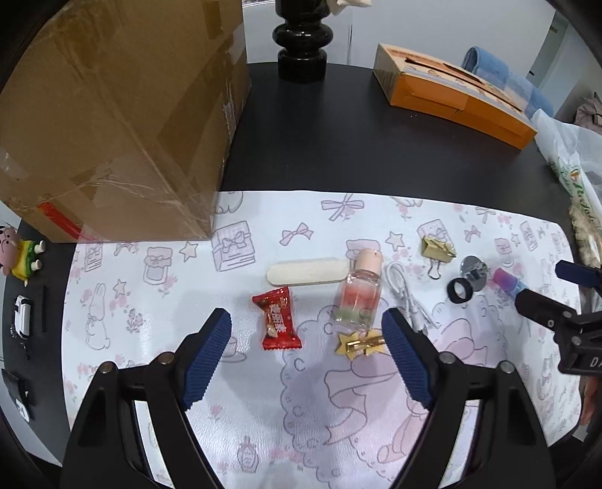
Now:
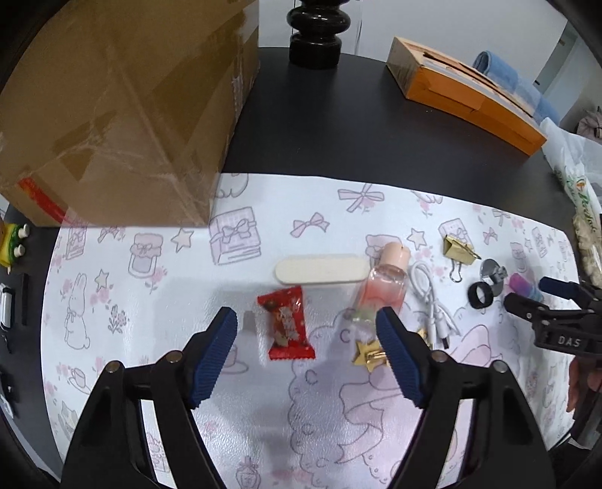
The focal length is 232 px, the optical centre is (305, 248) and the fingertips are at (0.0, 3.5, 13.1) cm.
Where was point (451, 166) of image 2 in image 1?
[434, 168]
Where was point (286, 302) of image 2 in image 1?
[275, 300]
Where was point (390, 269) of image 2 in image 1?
[365, 270]
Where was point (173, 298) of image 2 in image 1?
[183, 300]
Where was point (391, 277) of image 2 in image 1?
[366, 278]
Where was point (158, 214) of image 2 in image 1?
[166, 231]
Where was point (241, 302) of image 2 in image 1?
[239, 302]
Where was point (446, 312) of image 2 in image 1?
[422, 306]
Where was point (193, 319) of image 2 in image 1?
[201, 316]
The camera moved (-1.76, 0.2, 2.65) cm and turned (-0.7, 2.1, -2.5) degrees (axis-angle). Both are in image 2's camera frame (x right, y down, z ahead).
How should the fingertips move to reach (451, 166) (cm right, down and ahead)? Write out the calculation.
Same point in image 1: (434, 168)
Lens distortion: too large to triangulate
Depth ≈ 21.5 cm
Right of the camera ≈ 16.7 cm
Down from the camera ≈ -9.5 cm
From the fingertips = (right, down, depth) - fingertips = (16.7, -9.5, 21.5) - (0.0, 3.5, 13.1) = (16.7, -13.0, 8.4) cm
Between the fingers? no
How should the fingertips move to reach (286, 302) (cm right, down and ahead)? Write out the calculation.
Same point in image 1: (275, 300)
Lens distortion: small
Corrected for the turn = (275, 300) rotated by (0.7, -2.1, 2.5) degrees = (264, 296)
Disparity in x = 264 - 286 = -22 px
Pixels from centre = 264 - 305 = -41 px
Depth = (focal length × move right - pixels from centre × move ahead) / disparity = (232 × (-1.76) - (-41) × 2.65) / (-22) = (-408.32 - (-108.65)) / (-22) = -299.67 / (-22) = 13.6 cm
Right of the camera = (x - centre x) × depth / focal length = (286 - 305) × 13.6 / 232 = -1.1 cm
Down from the camera = (y - centre y) × depth / focal length = (302 - 248) × 13.6 / 232 = 3.2 cm
From the fingertips = (right, down, depth) - fingertips = (-1.1, 3.2, 13.6) - (0.0, 3.5, 13.1) = (-1.1, -0.3, 0.5) cm
Between the fingers? maybe
